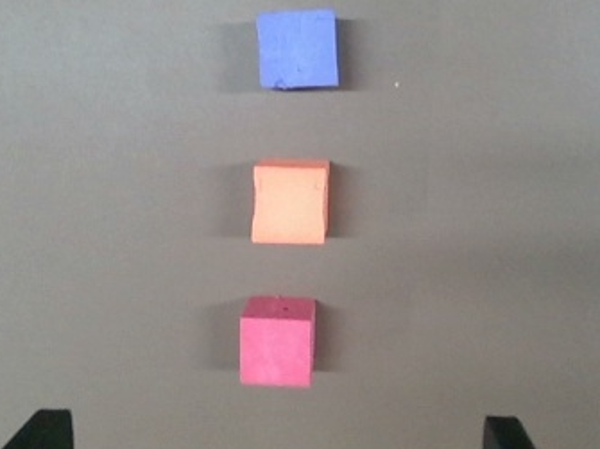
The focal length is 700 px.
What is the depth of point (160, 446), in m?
0.659
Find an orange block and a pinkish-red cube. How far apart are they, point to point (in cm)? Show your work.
Orange block: at (291, 186), depth: about 55.7 cm
Pinkish-red cube: at (278, 324), depth: about 57.8 cm
Offset across the image: about 11.5 cm
Depth offset = 57.8 - 55.7 = 2.1 cm
Total distance = sqrt(offset across the image^2 + depth offset^2) = sqrt(11.5^2 + 2.1^2) = 11.7 cm
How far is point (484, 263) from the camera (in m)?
0.622
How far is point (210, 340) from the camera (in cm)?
64.2
